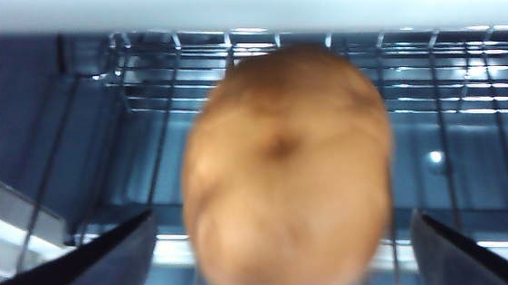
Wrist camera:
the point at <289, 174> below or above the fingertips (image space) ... Above.
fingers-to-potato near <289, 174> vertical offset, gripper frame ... 2.7 centimetres up.
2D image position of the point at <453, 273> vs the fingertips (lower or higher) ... Lower.
